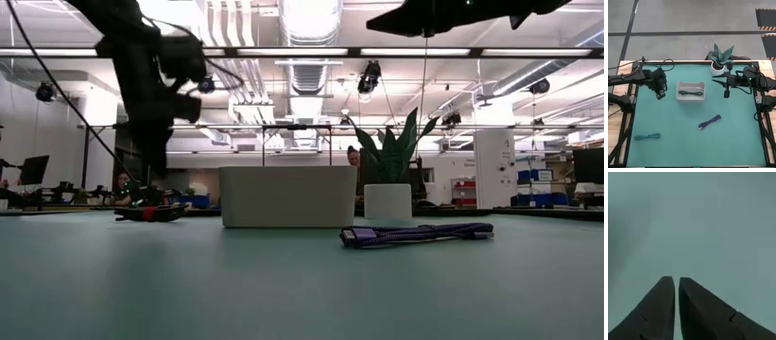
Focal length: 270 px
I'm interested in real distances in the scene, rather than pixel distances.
Query: Determine the distance from point <765, 200> to point <647, 193>. Reply in plain English.
Result: The segment joining point <765, 200> and point <647, 193> has a length of 82 mm.
Query: the depth at point <626, 223>? Reply in plain English.
Result: Measured from the camera, point <626, 223> is 184 mm away.
Query: What depth would a depth sensor at the camera report for point <737, 296>? Reply in plain English.
Result: Point <737, 296> is at a depth of 201 mm.
Query: What's the depth of point <765, 200> in this frame? Reply in plain English.
Result: Point <765, 200> lies at roughly 196 mm from the camera.
Query: I need the actual distance from point <626, 223> to point <682, 300>, not the on-screen one. Reply in plain English.
Result: distance from point <626, 223> to point <682, 300> is roughly 106 mm
Query: In this picture, how far from the camera is point <682, 300>? Reply in plain English.
Result: The distance between the lens and point <682, 300> is 95 mm.
Query: From the camera, how far is point <691, 250>? Reply in plain English.
Result: Point <691, 250> has a depth from the camera of 193 mm.
Query: Does point <717, 190> fall at a range of less than 90 mm from the camera? Write 1 for yes and 0 for no.
Result: 0
